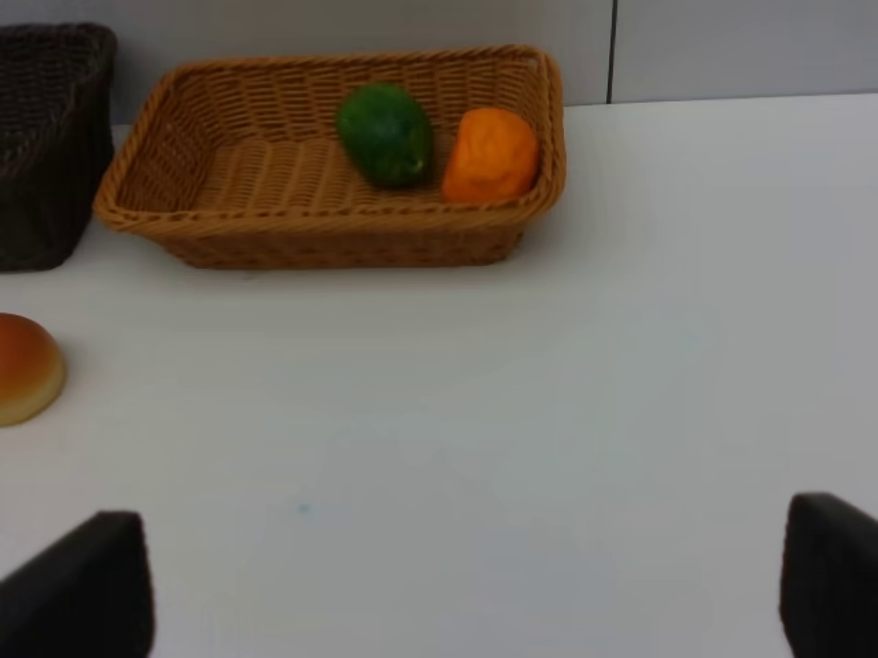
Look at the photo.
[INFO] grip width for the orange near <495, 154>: 5cm.
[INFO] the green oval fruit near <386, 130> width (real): 6cm.
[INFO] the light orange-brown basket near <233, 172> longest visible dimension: 29cm.
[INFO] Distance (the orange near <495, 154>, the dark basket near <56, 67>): 37cm.
